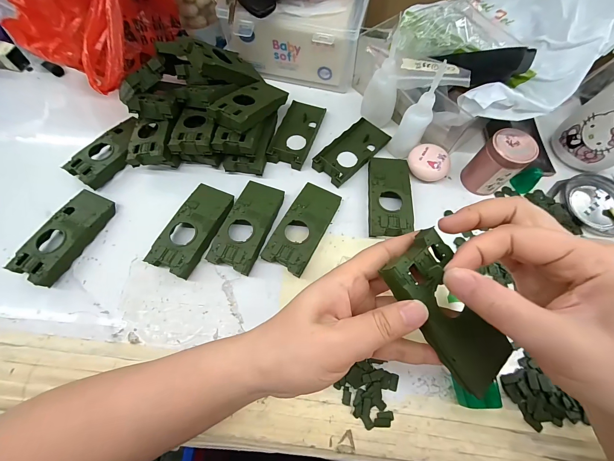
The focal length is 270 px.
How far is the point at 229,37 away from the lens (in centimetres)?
36.1

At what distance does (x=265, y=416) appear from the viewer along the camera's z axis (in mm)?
236

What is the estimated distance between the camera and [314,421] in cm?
23.5

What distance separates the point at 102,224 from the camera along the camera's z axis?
0.992 ft

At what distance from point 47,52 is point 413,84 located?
422mm

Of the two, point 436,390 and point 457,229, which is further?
point 436,390

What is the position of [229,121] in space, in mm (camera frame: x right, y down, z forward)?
(-85, -120, 297)

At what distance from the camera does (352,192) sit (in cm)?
32.4

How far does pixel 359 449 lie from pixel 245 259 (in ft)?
0.633

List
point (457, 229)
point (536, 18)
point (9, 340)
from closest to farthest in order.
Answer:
point (457, 229) < point (9, 340) < point (536, 18)

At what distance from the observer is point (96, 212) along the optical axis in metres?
0.298

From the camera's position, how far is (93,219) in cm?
29.5

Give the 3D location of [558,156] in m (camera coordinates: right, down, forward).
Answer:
(0.324, -0.096, 0.348)

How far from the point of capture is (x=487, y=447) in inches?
8.91

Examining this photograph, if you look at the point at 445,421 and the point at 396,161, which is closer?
the point at 445,421

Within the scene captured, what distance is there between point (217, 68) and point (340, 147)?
6.73 inches

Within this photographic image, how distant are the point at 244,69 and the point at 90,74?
0.166 m

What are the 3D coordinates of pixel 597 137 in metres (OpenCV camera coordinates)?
(0.322, -0.103, 0.299)

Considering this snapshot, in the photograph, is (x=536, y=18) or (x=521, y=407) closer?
(x=521, y=407)

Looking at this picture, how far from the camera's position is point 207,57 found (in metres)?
0.303

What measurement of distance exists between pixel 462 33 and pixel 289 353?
0.321 meters

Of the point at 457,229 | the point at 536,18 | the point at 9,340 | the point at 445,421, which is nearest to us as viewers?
the point at 457,229

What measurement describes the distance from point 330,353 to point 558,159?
0.404 m
